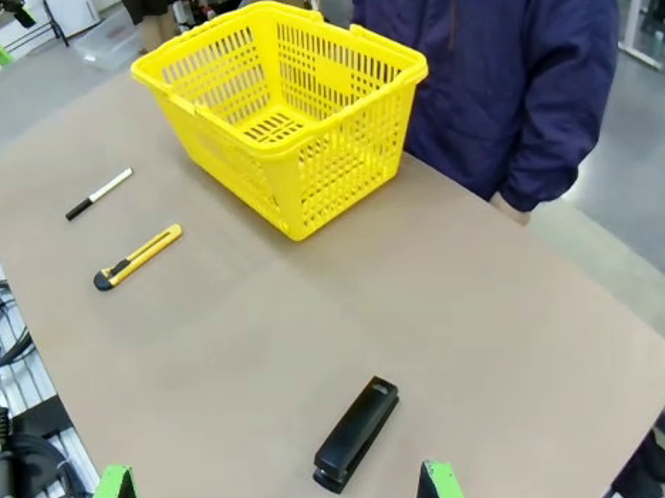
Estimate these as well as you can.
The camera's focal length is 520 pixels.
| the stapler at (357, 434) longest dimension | 11.8 centimetres |
